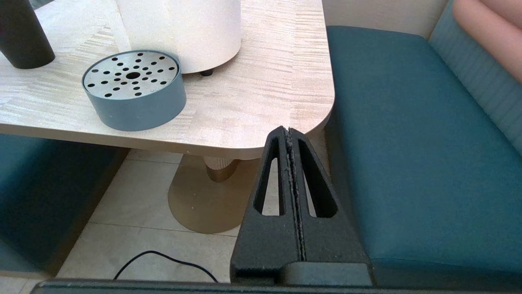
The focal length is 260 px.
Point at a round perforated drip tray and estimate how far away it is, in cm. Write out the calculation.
Position in the image: (133, 82)
Edge pixels: (91, 99), (182, 80)
Size in the image = √((182 − 91)² + (99 − 80)²) = 93 px
True size ≈ 11.0 cm
Distance from the camera = focal length × true size ÷ size in the image = 260 × 11.0 ÷ 93 = 30.8 cm
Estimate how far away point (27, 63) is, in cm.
41.8
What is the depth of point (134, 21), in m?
0.35
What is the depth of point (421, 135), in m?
0.78
